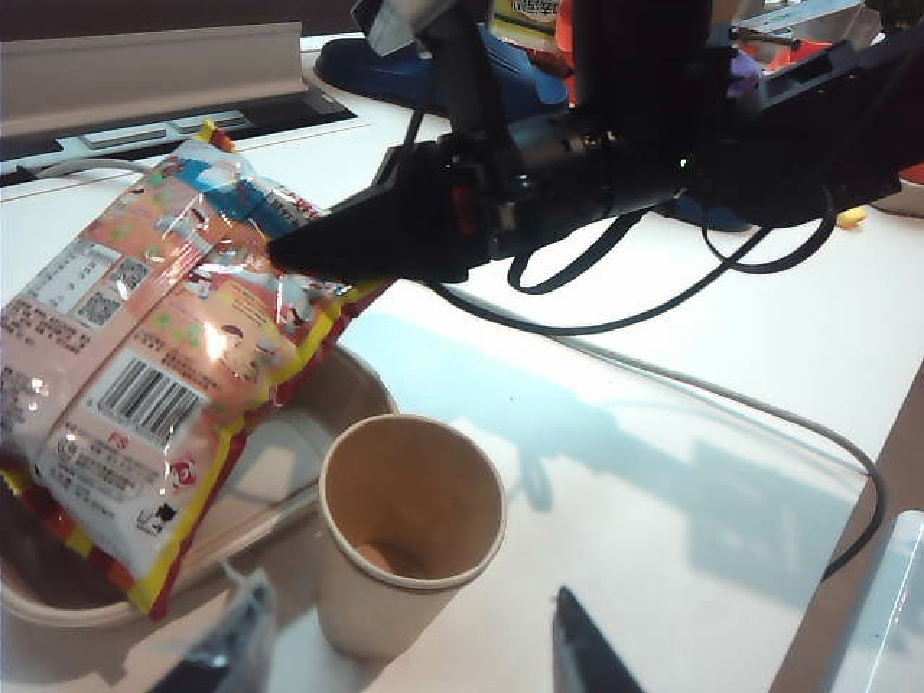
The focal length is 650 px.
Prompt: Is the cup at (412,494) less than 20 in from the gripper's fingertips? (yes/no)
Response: yes

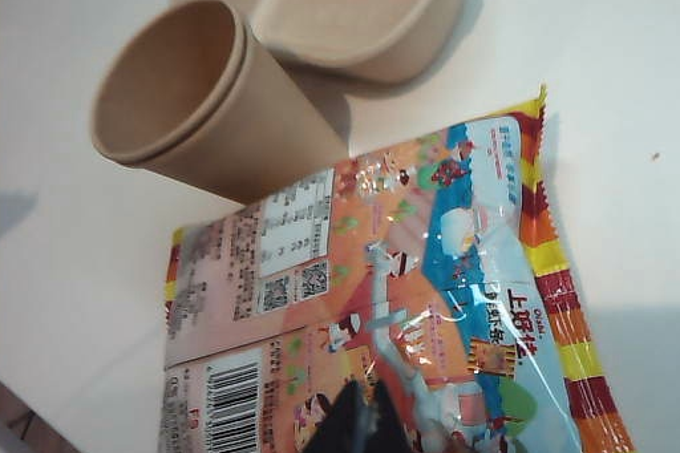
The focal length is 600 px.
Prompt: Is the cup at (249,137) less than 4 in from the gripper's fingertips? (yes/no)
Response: no

